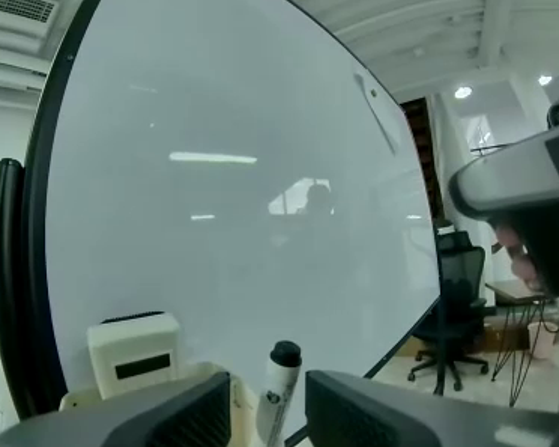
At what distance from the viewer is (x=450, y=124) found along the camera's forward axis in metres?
2.21

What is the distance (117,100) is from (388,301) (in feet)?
1.79

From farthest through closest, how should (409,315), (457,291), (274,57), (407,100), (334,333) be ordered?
(407,100) > (457,291) > (409,315) > (274,57) > (334,333)

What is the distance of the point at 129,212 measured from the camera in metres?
0.16

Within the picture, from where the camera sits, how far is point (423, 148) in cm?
278.5

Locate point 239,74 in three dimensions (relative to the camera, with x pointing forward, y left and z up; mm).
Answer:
(285, 51, 205)

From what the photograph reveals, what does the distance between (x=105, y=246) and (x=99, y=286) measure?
30 millimetres

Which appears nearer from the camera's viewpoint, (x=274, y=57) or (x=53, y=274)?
(x=53, y=274)

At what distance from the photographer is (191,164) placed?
0.679 ft

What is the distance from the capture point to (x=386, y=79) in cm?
211.8

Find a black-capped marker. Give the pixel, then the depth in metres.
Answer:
(275, 392), 0.087 metres

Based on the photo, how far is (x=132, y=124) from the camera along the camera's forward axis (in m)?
0.17

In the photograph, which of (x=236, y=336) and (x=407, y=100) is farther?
(x=407, y=100)

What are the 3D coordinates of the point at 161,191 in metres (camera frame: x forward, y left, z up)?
(0.180, 0.100, 0.029)

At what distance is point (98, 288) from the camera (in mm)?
128

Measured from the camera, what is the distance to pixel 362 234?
41.9 centimetres

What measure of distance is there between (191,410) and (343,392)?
0.06 metres

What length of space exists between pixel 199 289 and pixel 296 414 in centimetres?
19.6

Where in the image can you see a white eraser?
(134, 352)
